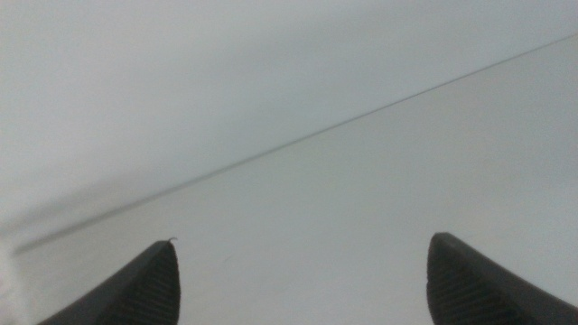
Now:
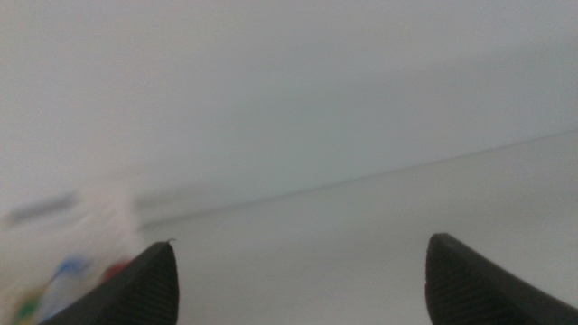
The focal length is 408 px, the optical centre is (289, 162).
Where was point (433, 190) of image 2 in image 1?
[423, 140]
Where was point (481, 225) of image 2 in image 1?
[480, 189]
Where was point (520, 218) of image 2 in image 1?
[521, 178]
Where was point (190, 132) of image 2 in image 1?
[116, 114]
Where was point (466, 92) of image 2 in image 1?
[468, 14]
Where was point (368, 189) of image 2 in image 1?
[348, 143]
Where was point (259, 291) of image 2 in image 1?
[241, 304]
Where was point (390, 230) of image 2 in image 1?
[380, 204]
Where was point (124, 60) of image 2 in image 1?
out of view
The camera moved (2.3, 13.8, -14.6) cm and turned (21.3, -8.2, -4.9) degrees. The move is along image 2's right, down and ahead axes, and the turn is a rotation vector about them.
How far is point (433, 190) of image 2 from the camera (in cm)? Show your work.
Same point in image 1: (423, 140)
Lens distortion: small
Without the rotation = (423, 140) rotated by (-21.3, 8.2, 4.9) degrees = (497, 316)
Disparity in y = 316 - 190 = 126 px
Pixels from centre = 316 - 162 = 154 px
Depth = (focal length * move down - pixels from centre * move ahead) / disparity = (408 * 13.8 - 154 * (-14.6)) / 126 = (5630.4 - (-2248.4)) / 126 = 7878.8 / 126 = 62.5 cm
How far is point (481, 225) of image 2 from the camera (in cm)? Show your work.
Same point in image 1: (480, 189)
Lens distortion: small
Without the rotation = (480, 189) rotated by (-21.3, 8.2, 4.9) degrees = (575, 387)
Disparity in y = 387 - 225 = 162 px
Pixels from centre = 387 - 162 = 225 px
Depth = (focal length * move down - pixels from centre * move ahead) / disparity = (408 * 13.8 - 225 * (-14.6)) / 162 = (5630.4 - (-3285)) / 162 = 8915.4 / 162 = 55.0 cm
